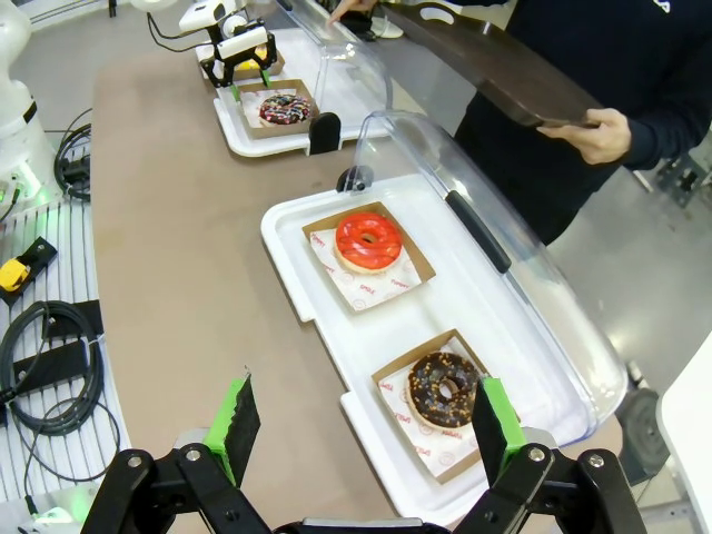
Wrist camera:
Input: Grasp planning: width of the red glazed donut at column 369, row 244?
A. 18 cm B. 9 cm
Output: B
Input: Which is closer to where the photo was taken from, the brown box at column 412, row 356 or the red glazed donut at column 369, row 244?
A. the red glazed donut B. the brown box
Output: B
